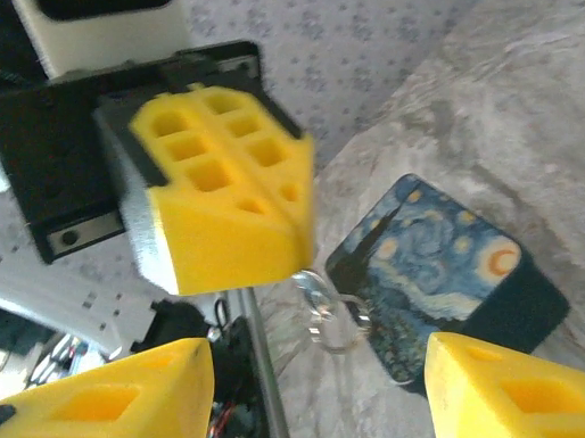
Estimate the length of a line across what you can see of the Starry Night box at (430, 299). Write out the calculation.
Actual span ≈ 12.6 cm
Edges: (377, 353), (500, 230)
Apparent span = √((500 - 377)² + (353 - 230)²) = 174 px
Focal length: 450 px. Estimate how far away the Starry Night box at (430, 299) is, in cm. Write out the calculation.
Distance = focal length · actual span / apparent span = 450 · 12.6 / 174 = 32.6 cm
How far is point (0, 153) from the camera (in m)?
0.129
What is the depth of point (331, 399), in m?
0.432
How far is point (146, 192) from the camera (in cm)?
10.8
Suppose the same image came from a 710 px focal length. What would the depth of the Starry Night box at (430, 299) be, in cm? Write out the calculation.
Distance = focal length · actual span / apparent span = 710 · 12.6 / 174 = 51.4 cm
